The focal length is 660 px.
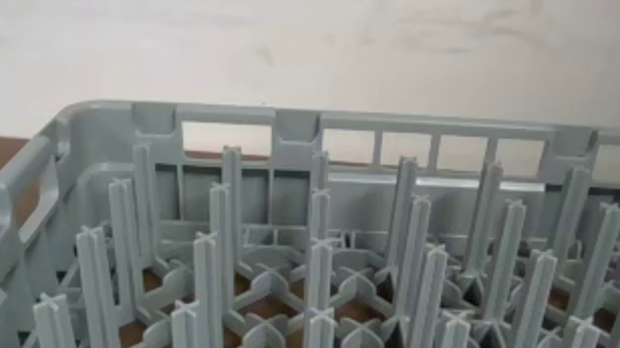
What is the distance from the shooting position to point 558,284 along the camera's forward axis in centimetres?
42.6

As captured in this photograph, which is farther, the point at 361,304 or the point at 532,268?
the point at 361,304

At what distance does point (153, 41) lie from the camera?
0.59 metres

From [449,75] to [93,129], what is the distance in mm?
310

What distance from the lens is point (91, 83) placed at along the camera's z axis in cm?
61.3

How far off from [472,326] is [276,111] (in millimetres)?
188

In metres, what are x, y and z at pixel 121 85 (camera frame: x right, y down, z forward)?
(-0.172, -0.080, 0.612)

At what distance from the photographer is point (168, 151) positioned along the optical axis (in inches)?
17.62

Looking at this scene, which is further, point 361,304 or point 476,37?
point 476,37

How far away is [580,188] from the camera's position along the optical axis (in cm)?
44.8

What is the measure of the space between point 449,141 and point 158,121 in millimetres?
286

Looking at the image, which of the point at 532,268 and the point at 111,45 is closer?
the point at 532,268

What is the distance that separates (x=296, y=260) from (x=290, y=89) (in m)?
0.21

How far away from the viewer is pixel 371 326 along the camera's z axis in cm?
36.0

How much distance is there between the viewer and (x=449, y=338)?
9.99 inches

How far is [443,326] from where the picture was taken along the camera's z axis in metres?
0.25

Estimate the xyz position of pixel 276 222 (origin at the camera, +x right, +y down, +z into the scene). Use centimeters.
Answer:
(-2.3, 3.5, 46.7)

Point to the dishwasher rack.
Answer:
[333, 336]
